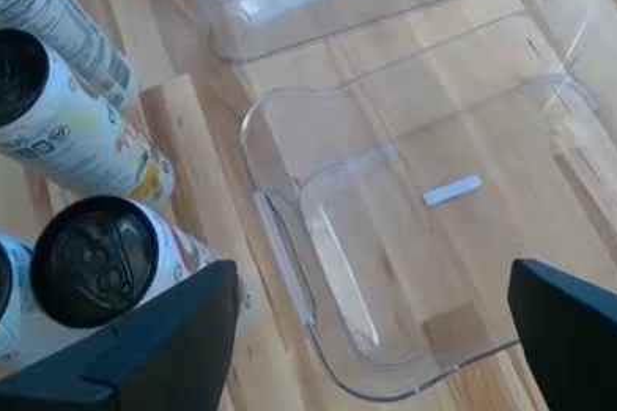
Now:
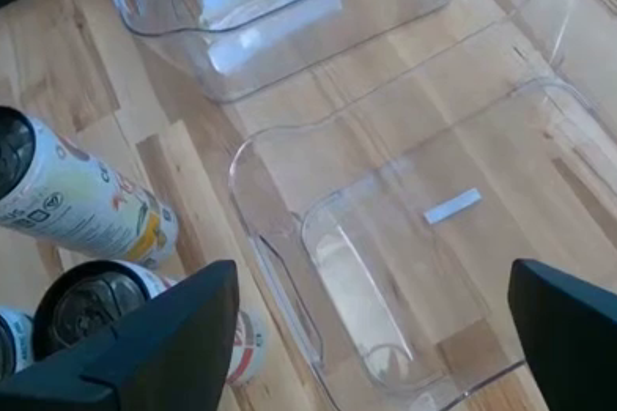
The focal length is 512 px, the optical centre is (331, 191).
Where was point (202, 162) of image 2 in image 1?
[205, 119]
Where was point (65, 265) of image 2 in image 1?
[54, 200]
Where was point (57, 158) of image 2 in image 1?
[68, 90]
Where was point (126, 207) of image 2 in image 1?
[129, 152]
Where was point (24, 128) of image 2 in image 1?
[38, 55]
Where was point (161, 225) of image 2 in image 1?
[159, 176]
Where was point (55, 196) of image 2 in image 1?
[63, 129]
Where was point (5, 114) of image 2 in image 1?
[20, 38]
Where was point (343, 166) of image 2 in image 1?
[348, 138]
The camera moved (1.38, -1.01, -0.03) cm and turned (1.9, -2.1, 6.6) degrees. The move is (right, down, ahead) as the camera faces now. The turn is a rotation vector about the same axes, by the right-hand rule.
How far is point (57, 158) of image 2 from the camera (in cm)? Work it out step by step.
In image 1: (68, 90)
Lens distortion: small
Corrected for the turn = (68, 90) rotated by (-1.9, 2.1, -6.6) degrees = (84, 138)
Shift in x = 84 − 57 = 27 px
Pixels from centre = 84 − 331 = -247 px
Depth = (focal length × move right − pixels from centre × move ahead) / shift = (512 × 1.38 − (-247) × (-0.03)) / 27 = (706.56 − 7.41) / 27 = 699.15 / 27 = 25.9 cm
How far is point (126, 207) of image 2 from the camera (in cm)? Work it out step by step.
In image 1: (129, 152)
Lens distortion: small
Corrected for the turn = (129, 152) rotated by (-1.9, 2.1, -6.6) degrees = (148, 191)
Shift in x = 148 − 126 = 22 px
Pixels from centre = 148 − 331 = -183 px
Depth = (focal length × move right − pixels from centre × move ahead) / shift = (512 × 1.38 − (-183) × (-0.03)) / 22 = (706.56 − 5.49) / 22 = 701.07 / 22 = 31.9 cm
